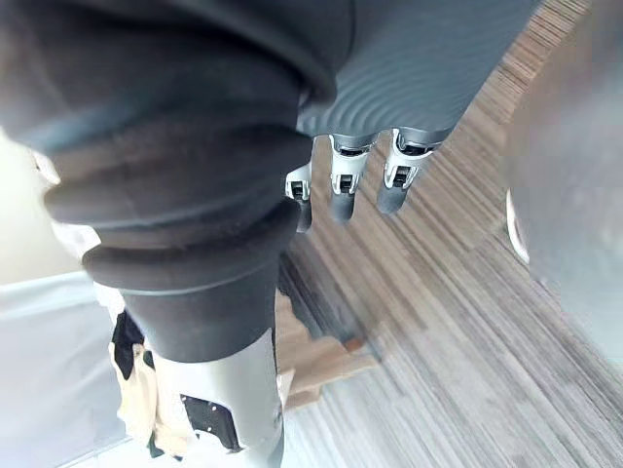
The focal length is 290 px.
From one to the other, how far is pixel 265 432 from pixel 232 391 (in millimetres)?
23

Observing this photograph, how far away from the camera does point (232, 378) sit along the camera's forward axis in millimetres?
74

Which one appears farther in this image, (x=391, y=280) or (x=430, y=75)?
(x=391, y=280)

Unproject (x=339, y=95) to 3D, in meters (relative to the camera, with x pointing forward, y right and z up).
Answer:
(0.077, 0.009, 0.039)

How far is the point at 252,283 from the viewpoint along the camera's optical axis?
0.07m

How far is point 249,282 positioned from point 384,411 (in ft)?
3.69

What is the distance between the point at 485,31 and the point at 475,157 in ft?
2.22

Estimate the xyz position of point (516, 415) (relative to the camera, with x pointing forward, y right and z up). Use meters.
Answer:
(0.660, 0.479, -0.385)

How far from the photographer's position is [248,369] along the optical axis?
7.6 centimetres

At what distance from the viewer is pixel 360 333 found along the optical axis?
102.8 centimetres

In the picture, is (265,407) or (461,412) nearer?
(265,407)

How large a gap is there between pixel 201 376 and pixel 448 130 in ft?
0.38

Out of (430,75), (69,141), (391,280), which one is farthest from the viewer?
(391,280)

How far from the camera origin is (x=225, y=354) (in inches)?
2.79

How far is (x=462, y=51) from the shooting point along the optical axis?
68 mm

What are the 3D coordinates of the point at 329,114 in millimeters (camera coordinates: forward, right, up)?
(88, 8, 40)

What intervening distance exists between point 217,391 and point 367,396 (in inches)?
44.71

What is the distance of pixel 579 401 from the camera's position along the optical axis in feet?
1.83

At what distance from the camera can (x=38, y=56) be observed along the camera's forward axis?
0.04 metres

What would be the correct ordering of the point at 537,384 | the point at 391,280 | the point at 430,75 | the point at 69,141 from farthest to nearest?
1. the point at 391,280
2. the point at 537,384
3. the point at 430,75
4. the point at 69,141

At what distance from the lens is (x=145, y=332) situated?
71 mm

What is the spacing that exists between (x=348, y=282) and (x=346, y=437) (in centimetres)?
69.2

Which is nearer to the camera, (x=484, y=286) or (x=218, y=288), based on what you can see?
(x=218, y=288)
